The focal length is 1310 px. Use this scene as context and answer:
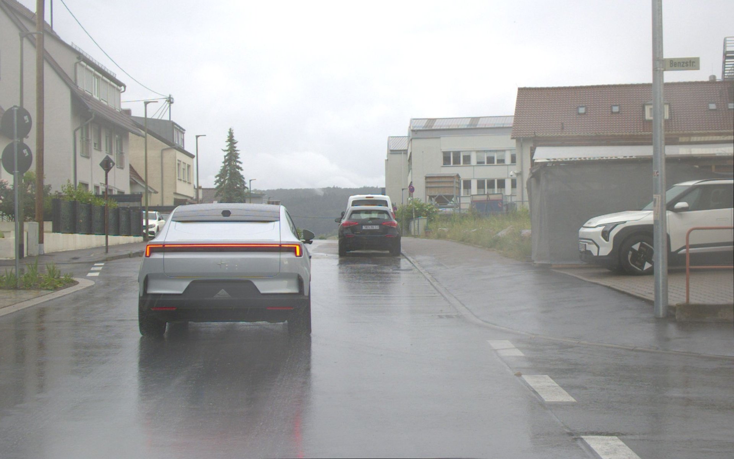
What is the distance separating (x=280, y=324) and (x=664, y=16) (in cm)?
583

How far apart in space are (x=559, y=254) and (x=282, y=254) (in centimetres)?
1224

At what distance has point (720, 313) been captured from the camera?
15094 millimetres

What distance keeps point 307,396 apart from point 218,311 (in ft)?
4.34

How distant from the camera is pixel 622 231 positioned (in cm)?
2185

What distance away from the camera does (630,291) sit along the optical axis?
18492 mm

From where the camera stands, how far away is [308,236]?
1638cm

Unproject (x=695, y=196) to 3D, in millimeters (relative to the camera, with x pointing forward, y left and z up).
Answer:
(21981, -5558, 470)

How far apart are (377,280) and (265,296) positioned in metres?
23.0

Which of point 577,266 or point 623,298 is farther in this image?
point 577,266

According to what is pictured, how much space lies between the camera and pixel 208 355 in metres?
14.1

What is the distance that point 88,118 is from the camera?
61.4 meters

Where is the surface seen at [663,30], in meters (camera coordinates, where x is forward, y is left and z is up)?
(15.51, -3.54, 2.29)

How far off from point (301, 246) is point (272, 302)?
2.30ft

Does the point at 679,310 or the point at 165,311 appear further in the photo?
the point at 679,310

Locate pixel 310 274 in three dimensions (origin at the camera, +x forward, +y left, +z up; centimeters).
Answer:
(1447, 59, -55)

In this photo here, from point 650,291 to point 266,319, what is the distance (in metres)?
5.98

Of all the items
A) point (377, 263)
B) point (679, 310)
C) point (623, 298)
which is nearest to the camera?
point (679, 310)

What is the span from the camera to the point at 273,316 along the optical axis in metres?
14.2

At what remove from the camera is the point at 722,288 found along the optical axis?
17606mm

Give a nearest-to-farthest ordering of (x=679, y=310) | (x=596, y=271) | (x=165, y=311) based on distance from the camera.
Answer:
(x=165, y=311) → (x=679, y=310) → (x=596, y=271)

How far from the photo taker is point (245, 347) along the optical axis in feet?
46.0

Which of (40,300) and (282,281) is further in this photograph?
(40,300)
